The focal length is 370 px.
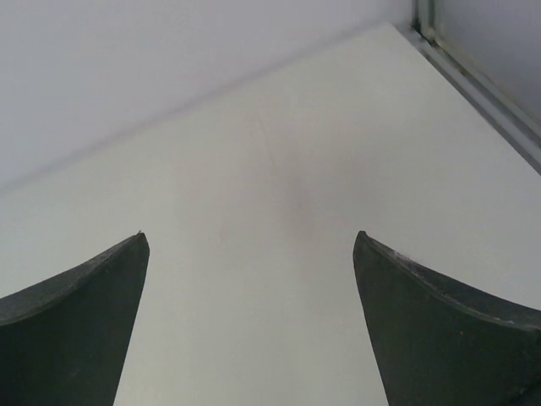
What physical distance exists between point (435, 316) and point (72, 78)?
1.803 ft

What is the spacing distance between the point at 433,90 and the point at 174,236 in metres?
0.344

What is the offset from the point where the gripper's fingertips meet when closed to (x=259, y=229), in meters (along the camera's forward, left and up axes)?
(0.239, 0.003, -0.011)

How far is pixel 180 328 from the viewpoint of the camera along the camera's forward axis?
35.0 cm

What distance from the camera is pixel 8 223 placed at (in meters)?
0.529

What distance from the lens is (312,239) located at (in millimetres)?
363

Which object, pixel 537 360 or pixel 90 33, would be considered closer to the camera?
pixel 537 360

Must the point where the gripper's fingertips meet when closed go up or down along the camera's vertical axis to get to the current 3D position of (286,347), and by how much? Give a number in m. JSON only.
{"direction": "down", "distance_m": 0.106}

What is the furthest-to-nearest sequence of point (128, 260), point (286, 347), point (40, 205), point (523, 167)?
point (40, 205)
point (523, 167)
point (286, 347)
point (128, 260)

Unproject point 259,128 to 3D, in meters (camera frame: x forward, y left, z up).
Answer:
(0.480, 0.016, 0.097)

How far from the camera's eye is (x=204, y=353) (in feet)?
1.075

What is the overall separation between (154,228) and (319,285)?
0.706 ft

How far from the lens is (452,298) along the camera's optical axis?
0.088 metres

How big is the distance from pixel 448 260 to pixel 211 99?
0.395 metres

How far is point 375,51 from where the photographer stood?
50.1 centimetres

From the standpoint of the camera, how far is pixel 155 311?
0.368 m

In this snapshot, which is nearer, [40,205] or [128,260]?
[128,260]

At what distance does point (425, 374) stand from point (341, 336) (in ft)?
0.737

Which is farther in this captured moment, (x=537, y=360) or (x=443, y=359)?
(x=443, y=359)

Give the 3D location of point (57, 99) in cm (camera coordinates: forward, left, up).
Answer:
(50.7, 30.7, 14.9)

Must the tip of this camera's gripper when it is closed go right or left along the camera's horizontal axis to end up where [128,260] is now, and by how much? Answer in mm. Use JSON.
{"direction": "left", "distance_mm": 41}

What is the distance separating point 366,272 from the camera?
136mm

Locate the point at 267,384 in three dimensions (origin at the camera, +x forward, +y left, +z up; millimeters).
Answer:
(298, 3, -149)

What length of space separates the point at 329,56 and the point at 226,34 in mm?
150

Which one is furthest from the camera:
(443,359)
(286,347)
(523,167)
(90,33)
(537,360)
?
(90,33)

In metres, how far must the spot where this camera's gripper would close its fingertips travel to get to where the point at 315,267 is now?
0.208

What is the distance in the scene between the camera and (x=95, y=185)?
517 millimetres
